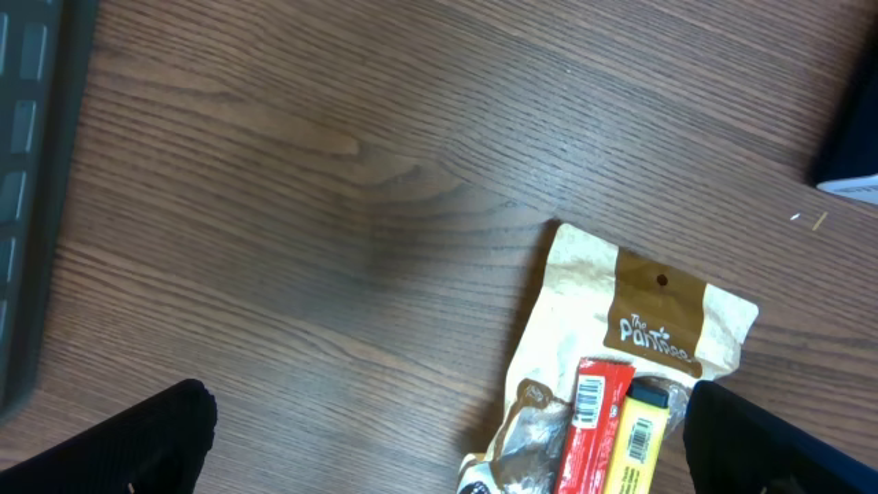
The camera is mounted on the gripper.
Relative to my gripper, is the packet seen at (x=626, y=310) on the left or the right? right
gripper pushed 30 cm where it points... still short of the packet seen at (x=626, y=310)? no
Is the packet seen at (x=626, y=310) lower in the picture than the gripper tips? no
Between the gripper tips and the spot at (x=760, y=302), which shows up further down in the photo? the gripper tips
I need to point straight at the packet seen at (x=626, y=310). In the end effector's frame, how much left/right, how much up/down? right by 11.0 cm, then down by 7.7 cm
